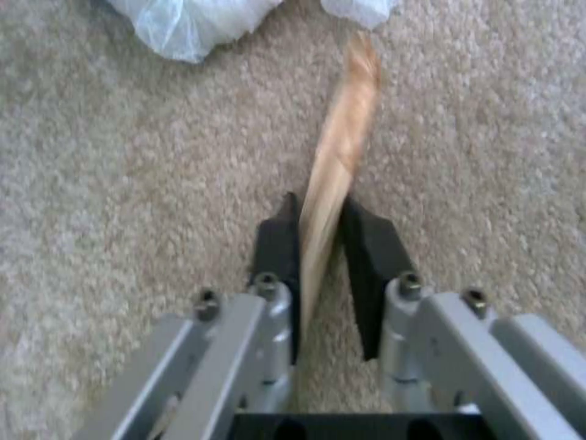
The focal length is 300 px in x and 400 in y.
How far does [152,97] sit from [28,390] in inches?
4.15

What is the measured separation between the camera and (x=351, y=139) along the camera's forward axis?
11.8cm

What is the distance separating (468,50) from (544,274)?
3.38 inches

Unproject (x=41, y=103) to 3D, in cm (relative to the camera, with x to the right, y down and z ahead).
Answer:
(-12.4, -4.2, 14.3)

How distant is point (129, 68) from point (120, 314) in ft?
0.296

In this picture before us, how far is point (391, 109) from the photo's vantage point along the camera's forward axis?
140mm

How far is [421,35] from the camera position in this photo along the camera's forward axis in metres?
0.149

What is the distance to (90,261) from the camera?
0.127 meters

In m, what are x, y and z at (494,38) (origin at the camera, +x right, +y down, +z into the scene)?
(0.100, -0.068, 0.148)

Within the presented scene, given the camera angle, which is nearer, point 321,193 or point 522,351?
point 522,351

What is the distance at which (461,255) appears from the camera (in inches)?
4.89

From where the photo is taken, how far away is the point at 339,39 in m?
0.149

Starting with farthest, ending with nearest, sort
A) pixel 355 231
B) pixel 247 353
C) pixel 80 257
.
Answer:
pixel 80 257 → pixel 355 231 → pixel 247 353

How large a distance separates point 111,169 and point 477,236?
16.5cm

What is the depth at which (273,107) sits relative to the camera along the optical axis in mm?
142

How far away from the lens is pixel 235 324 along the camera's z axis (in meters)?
0.068

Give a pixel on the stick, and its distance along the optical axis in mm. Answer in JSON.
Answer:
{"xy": [335, 164], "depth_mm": 115}

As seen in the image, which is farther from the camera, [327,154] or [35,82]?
[35,82]
